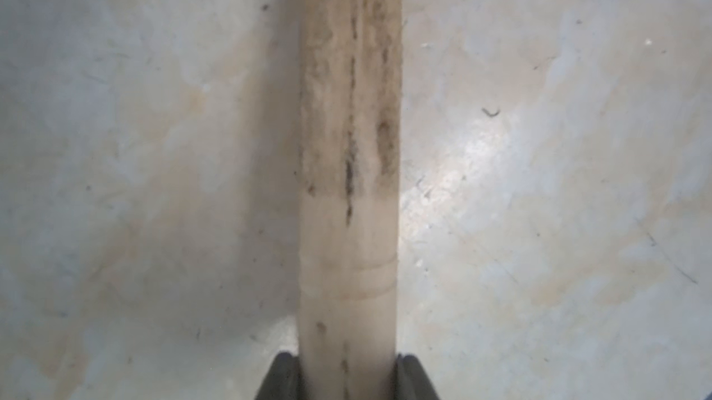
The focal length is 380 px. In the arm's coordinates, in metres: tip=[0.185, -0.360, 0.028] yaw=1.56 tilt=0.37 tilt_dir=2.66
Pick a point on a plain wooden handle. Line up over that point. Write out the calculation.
Plain wooden handle: at (350, 27)
Where the gripper would land: (336, 366)
Error right in the image ≈ 0.002 m
Error up in the image ≈ 0.076 m
Image right, in the arm's axes = (cos(yaw), sin(yaw)) = (cos(1.56), sin(1.56)) = (0.011, 1.000)
Image up, in the arm's axes = (-sin(yaw), cos(yaw)) = (-1.000, 0.011)
Move = error right * image right + error up * image up = 0.002 * (0.011, 1.000) + 0.076 * (-1.000, 0.011) = (-0.076, 0.003) m
New position = tip + move = (0.185, -0.360) + (-0.076, 0.003) = (0.109, -0.357) m
Distance to move = sqrt((-0.076)^2 + 0.003^2) = 0.076 m
Lined up to begin with (within 0.02 m)? 0.076 >= 0.02, so no
